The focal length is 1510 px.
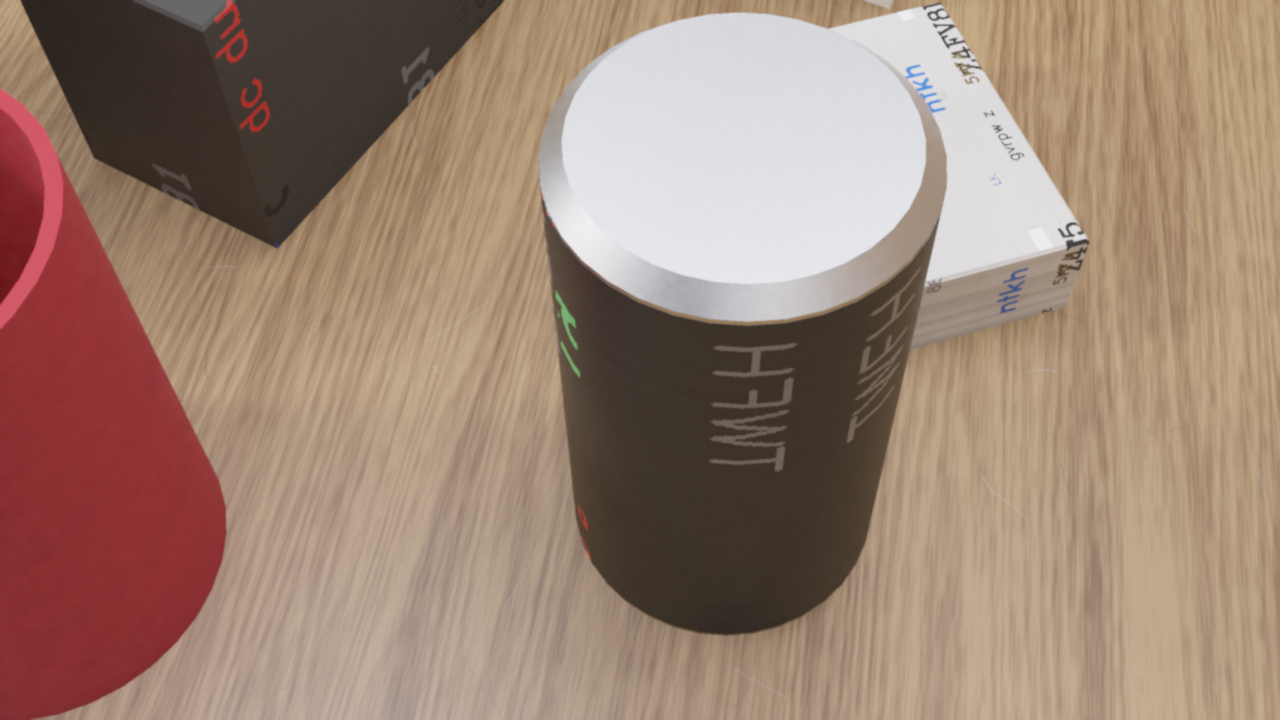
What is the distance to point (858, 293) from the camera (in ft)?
0.75

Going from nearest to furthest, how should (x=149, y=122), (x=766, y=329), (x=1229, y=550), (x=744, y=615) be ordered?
(x=766, y=329), (x=744, y=615), (x=1229, y=550), (x=149, y=122)

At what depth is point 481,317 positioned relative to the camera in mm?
373

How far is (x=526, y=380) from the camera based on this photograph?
0.36 m

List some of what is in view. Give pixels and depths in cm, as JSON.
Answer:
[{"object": "can", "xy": [734, 307], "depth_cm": 22.5}]

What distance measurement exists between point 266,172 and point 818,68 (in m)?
0.17

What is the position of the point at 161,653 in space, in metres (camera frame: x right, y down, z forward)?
(-0.102, 0.063, 0.323)

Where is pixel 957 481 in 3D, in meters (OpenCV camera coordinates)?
(0.072, 0.028, 0.345)

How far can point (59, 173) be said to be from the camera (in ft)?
0.83

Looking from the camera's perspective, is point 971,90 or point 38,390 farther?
point 971,90

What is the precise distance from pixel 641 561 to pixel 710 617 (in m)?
0.02

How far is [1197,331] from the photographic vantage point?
0.37 meters

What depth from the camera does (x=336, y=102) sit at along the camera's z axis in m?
0.38

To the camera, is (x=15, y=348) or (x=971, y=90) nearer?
(x=15, y=348)

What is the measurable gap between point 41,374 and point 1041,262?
21.9 cm

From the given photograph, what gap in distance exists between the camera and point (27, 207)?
0.29 m

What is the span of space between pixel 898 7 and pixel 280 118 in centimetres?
18.0

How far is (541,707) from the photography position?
1.036 ft
